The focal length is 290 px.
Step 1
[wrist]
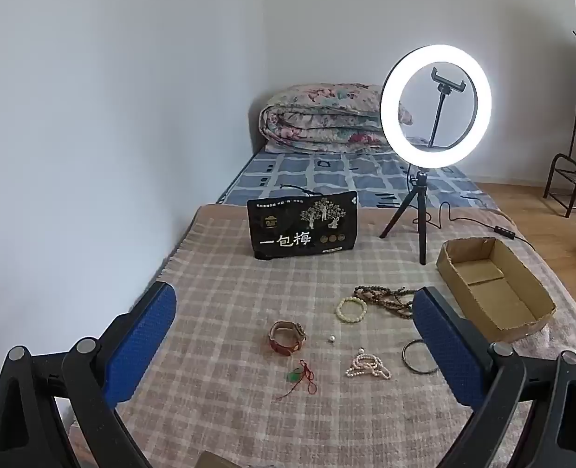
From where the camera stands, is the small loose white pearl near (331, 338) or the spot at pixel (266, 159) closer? The small loose white pearl near (331, 338).
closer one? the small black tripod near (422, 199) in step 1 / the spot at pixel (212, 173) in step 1 The small black tripod near (422, 199) in step 1.
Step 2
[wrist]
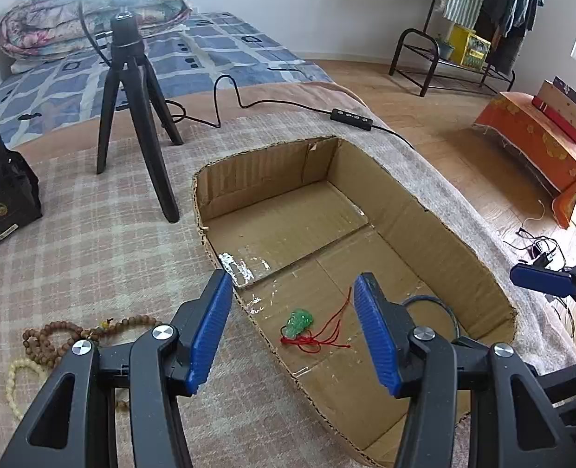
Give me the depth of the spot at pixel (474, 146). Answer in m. 1.193 m.
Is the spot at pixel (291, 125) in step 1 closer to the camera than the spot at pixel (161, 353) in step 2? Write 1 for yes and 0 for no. 0
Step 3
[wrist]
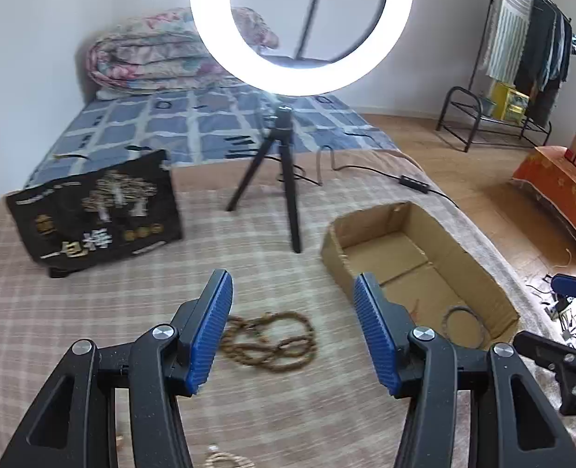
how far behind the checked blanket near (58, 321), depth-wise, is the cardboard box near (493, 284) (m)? 0.043 m.
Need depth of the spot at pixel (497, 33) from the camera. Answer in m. 1.126 m.
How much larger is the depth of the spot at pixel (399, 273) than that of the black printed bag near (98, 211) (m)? 0.085 m.
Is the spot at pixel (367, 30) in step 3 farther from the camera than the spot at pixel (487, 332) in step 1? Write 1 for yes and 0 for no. 0
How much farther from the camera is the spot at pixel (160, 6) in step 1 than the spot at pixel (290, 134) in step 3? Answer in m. 0.094 m.
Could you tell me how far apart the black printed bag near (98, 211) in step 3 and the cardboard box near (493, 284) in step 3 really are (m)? 0.527 m.
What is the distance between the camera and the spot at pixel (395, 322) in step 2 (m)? 0.085 m.
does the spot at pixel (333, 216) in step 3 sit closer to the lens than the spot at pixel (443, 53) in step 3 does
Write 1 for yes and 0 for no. 1
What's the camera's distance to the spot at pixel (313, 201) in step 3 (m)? 0.503 m.
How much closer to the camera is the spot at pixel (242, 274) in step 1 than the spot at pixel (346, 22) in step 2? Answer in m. 0.839 m.
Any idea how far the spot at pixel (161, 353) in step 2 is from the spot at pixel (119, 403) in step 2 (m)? 0.154 m.
